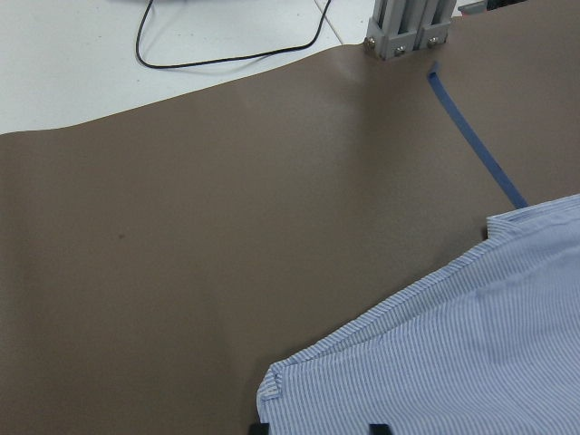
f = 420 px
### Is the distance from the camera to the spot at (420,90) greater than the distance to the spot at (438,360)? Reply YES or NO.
YES

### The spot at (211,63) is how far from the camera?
Maybe 52.9 cm.

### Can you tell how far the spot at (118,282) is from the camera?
About 28.1 cm.

